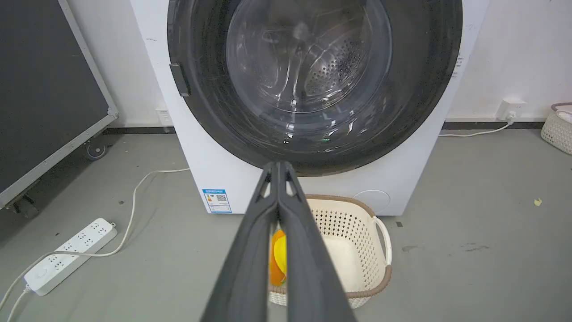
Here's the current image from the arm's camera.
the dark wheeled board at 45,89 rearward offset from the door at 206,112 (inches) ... 11.6
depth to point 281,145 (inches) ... 18.9
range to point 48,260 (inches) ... 23.0
